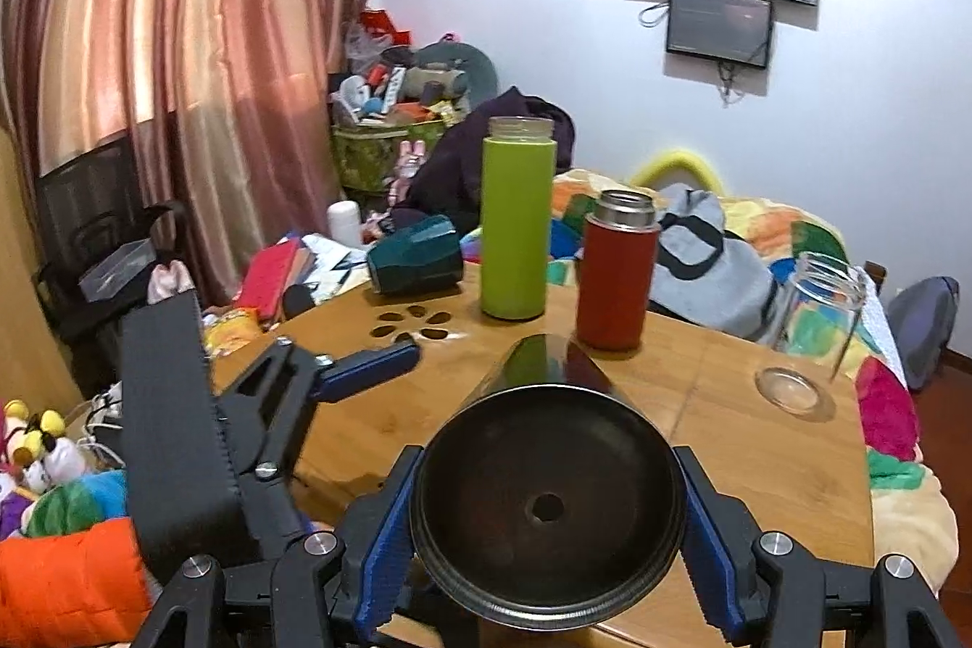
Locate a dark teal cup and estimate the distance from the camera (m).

(414, 255), 0.411 metres

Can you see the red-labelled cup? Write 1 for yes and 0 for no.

0

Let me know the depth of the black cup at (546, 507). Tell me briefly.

I'd say 0.109 metres.

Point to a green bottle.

(516, 225)

